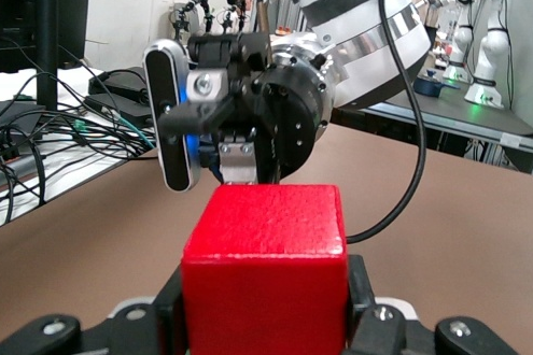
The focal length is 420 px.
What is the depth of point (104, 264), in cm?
51.5
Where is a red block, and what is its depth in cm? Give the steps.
Location: (265, 258)
Edge pixels: (182, 278), (347, 278)
Apparent size = 347 - 182 = 165 px
Real size ≈ 4.7 cm
Depth = focal length × real size / apparent size = 420 × 4.7 / 165 = 12.0 cm
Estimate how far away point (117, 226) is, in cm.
59.8
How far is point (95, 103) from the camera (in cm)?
93.1
